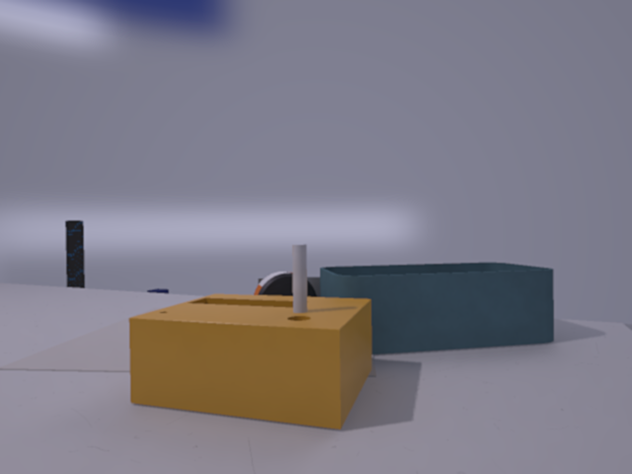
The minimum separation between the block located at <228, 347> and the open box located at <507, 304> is 1.6 inches.
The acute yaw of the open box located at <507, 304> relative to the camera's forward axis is 80°.
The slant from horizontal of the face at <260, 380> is 90°.
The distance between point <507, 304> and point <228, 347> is 13.7 inches.
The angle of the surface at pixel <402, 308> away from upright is 0°.
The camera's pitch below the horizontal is 1°.
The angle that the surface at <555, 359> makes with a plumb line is 90°.
